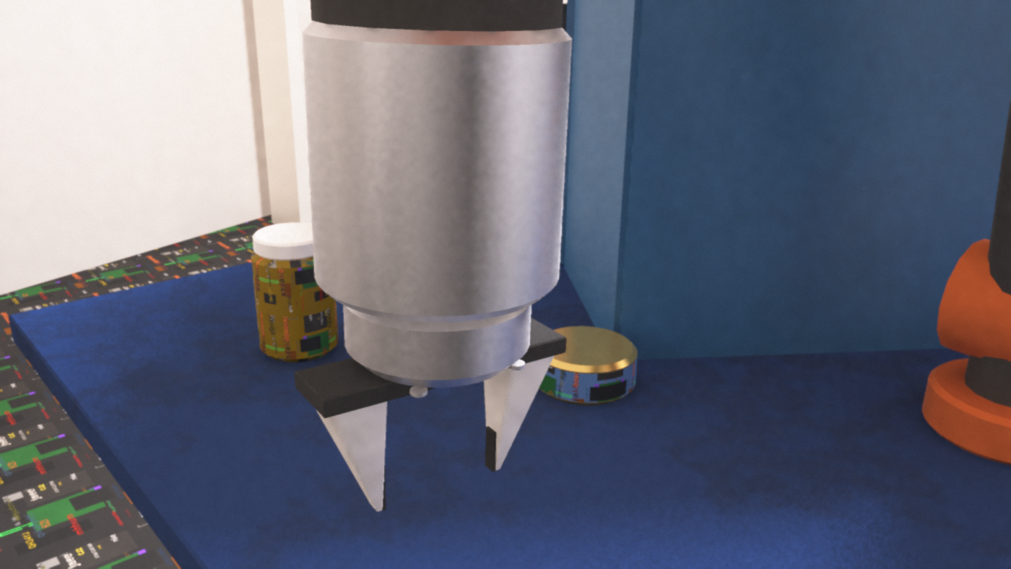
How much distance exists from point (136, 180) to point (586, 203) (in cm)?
301.7

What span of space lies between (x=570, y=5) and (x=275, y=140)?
9.912 ft

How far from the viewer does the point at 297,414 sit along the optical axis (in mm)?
655

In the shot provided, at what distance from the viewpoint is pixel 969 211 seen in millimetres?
738

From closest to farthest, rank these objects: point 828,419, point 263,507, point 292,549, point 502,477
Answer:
point 292,549, point 263,507, point 502,477, point 828,419

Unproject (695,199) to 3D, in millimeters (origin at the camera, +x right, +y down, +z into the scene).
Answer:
(158, -71, 706)

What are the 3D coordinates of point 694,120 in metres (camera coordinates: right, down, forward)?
(0.152, -0.131, 0.682)

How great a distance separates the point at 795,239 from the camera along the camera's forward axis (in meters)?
0.729

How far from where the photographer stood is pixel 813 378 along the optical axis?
0.724 m

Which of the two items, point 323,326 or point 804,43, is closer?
point 804,43

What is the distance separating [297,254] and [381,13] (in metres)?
0.524

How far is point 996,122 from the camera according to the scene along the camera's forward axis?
27.99 inches

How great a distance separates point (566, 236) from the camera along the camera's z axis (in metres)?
0.958

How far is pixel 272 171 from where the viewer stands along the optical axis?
3.777m

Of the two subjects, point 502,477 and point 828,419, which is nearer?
point 502,477

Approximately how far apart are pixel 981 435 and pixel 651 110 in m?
0.339

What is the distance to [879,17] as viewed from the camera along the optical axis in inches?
26.32
